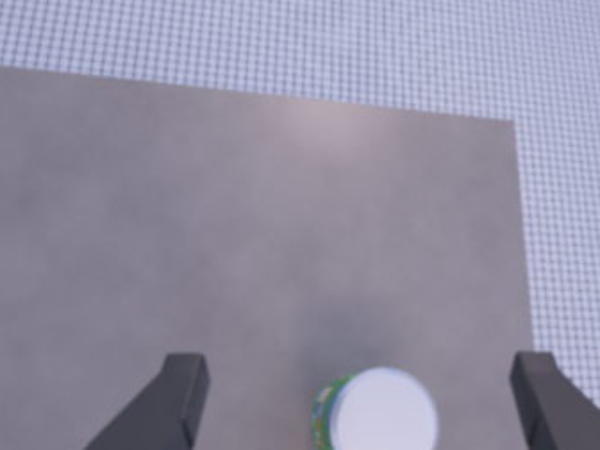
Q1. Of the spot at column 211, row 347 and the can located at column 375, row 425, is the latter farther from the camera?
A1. nope

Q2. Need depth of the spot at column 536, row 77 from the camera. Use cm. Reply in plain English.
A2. The depth of the spot at column 536, row 77 is 140.8 cm.

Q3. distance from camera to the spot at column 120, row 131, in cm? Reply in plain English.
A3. In this image, the depth of the spot at column 120, row 131 is roughly 52.6 cm.

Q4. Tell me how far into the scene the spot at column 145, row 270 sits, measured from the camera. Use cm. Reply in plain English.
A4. The spot at column 145, row 270 has a depth from the camera of 49.1 cm.

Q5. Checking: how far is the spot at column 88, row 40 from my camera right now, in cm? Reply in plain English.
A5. The spot at column 88, row 40 sits 129.9 cm from the camera.

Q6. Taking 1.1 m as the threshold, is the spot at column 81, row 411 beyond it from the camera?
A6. nope

